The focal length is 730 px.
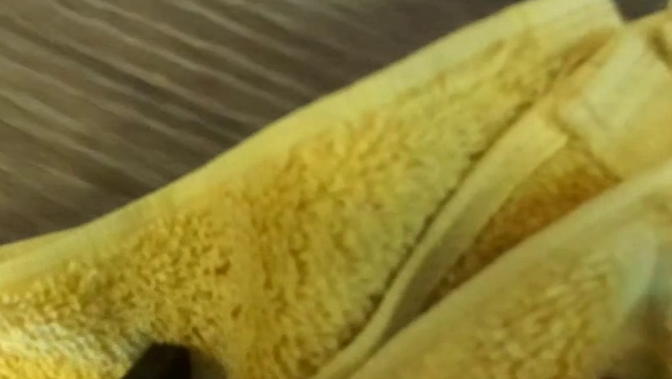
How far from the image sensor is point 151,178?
0.151 metres

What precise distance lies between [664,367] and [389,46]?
7.8cm

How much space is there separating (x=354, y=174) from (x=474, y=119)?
2.3 centimetres

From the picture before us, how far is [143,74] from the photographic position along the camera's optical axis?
0.486 feet

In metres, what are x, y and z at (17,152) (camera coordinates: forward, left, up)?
(0.153, 0.068, 0.008)

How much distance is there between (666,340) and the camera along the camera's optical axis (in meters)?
0.137

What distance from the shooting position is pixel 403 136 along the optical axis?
134 millimetres

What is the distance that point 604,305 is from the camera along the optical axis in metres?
0.135

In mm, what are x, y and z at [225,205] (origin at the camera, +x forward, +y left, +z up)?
(137, 21, -3)

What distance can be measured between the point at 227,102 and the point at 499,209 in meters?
0.057

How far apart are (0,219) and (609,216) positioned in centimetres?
12.1

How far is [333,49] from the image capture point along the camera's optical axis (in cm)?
14.7

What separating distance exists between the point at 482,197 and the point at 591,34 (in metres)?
0.032

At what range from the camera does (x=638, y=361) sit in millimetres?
138

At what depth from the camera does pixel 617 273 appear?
0.134 m

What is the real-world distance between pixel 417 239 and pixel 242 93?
0.149 feet

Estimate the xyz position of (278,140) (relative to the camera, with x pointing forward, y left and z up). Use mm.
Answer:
(135, 11, 9)

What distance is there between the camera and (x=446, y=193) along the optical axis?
0.444 feet
